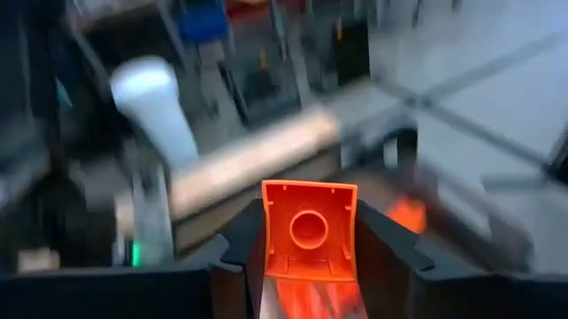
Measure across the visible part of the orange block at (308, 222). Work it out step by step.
Actual span: about 3.2 cm
Edge pixels: (308, 279), (309, 181)
Apparent span = sqrt((309 - 308)^2 + (279 - 181)^2) = 98 px
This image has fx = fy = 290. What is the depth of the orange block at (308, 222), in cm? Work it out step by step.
Distance from the camera = focal length * actual span / apparent span = 290 * 3.2 / 98 = 9.5 cm
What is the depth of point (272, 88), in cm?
203.2
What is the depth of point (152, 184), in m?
0.444
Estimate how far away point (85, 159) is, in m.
2.216
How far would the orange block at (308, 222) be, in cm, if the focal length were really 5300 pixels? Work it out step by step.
Distance from the camera = focal length * actual span / apparent span = 5300 * 3.2 / 98 = 173.1 cm
